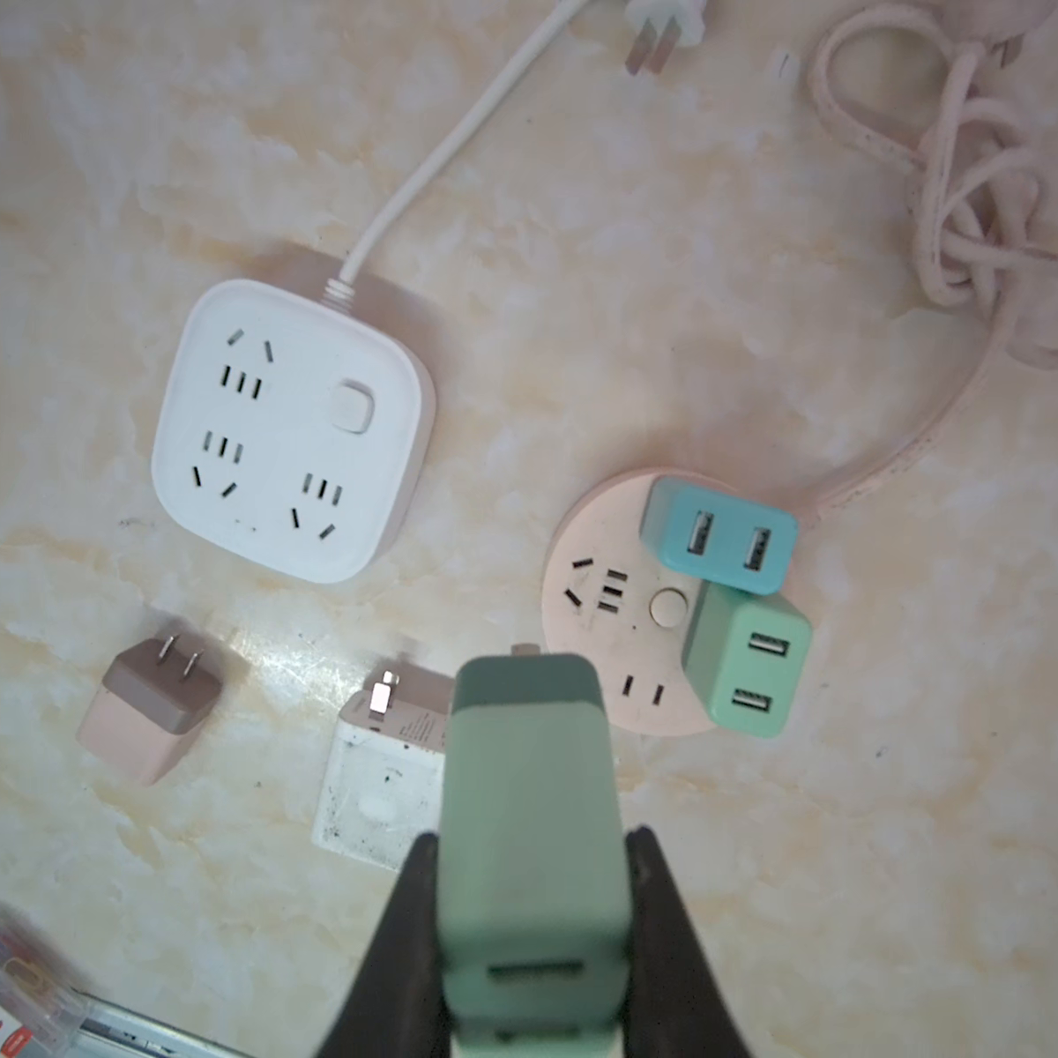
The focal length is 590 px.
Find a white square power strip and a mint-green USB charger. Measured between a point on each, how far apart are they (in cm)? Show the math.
White square power strip: at (291, 426), depth: about 22.9 cm
Mint-green USB charger: at (749, 664), depth: about 18.7 cm
Gap in the image plane: about 18.0 cm
Depth gap = 22.9 - 18.7 = 4.2 cm
Distance = sqrt(gap in the image plane^2 + depth gap^2) = sqrt(18.0^2 + 4.2^2) = 18.5 cm
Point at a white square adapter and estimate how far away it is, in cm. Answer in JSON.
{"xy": [376, 787], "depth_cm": 24.8}
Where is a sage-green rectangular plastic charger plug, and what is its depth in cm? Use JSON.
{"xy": [529, 825], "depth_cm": 8.1}
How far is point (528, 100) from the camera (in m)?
0.236
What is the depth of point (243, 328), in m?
0.226
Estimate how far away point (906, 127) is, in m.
0.229
